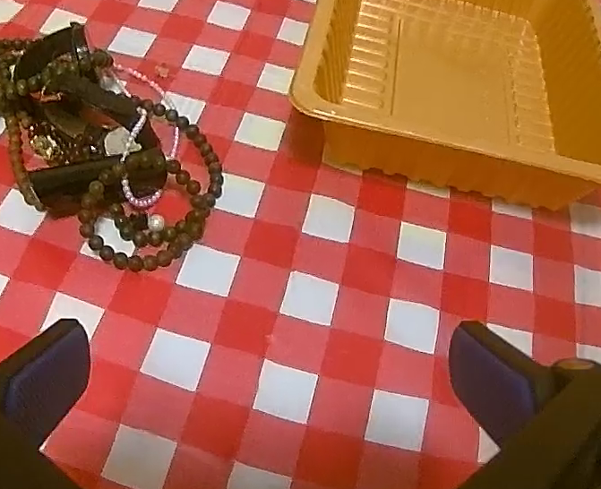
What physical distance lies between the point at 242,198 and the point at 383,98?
0.13 metres

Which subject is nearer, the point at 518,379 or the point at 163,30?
the point at 518,379

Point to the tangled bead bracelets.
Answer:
(73, 147)

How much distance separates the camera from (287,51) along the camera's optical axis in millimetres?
461

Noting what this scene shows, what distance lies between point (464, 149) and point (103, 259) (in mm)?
199

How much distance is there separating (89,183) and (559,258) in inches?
10.81

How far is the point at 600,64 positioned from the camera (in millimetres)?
417

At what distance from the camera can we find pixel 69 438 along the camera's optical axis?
0.915ft

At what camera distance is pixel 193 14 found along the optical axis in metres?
0.47

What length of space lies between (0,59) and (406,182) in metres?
0.27

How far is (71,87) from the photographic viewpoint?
0.34 metres

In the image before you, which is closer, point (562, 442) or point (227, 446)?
point (562, 442)

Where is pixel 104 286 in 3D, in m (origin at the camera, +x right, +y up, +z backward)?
(-0.098, -0.022, -0.328)

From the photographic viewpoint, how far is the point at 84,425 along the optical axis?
0.931 ft

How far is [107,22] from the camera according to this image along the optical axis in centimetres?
45.1

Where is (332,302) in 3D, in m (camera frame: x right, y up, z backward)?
(0.017, -0.030, -0.345)

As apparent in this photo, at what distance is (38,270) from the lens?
325 millimetres

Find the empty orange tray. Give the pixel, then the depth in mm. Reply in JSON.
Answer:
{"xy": [467, 66], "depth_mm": 479}

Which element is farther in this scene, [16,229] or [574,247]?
[574,247]
